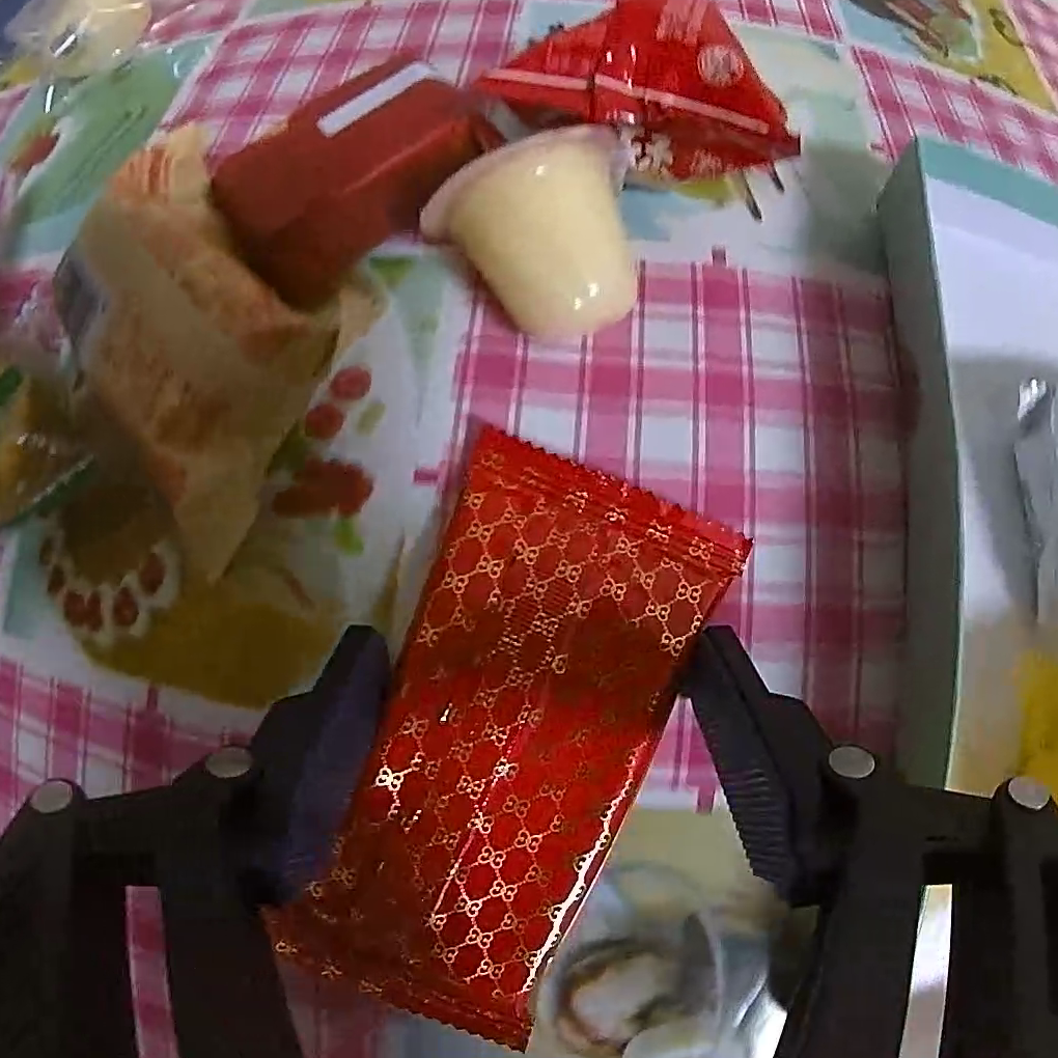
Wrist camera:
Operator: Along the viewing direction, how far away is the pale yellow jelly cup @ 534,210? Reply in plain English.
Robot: Looks like 12.1 centimetres.
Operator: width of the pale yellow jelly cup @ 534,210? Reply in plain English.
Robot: Looks like 3.5 centimetres.
